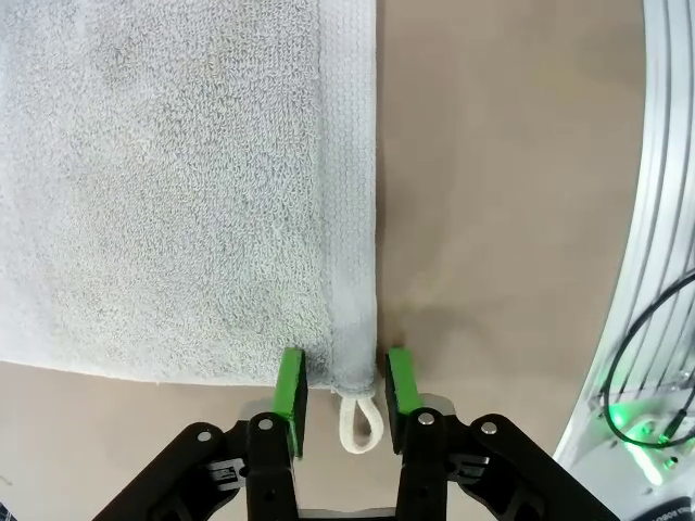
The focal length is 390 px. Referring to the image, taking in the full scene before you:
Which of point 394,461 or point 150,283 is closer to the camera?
point 150,283

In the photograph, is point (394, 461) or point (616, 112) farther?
point (394, 461)

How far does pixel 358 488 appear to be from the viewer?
19.3cm

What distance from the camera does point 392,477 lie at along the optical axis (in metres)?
0.187

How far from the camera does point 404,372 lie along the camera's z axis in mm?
129

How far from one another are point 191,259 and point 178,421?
0.095 m

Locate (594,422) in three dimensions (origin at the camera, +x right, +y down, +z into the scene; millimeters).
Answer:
(269, 167, 343)

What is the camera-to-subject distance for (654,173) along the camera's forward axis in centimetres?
24.3

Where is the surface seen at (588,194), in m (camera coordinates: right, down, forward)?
(0.087, -0.026, 0.122)

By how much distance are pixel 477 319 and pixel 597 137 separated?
8.2 cm

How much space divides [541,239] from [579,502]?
0.301 ft

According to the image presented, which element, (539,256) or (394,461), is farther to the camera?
(394,461)

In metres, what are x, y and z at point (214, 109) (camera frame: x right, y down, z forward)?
(-0.044, -0.053, 0.119)

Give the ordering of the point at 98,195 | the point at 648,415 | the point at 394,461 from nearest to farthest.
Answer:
the point at 98,195
the point at 394,461
the point at 648,415

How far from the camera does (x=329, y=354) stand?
15.5cm

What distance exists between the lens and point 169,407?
0.176m

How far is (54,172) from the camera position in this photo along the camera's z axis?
12.9 cm

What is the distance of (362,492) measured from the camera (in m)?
0.195

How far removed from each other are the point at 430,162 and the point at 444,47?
0.125ft

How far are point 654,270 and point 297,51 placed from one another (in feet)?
1.128

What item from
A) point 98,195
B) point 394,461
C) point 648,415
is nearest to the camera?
point 98,195

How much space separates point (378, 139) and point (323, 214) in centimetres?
3.1

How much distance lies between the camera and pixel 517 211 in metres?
0.127
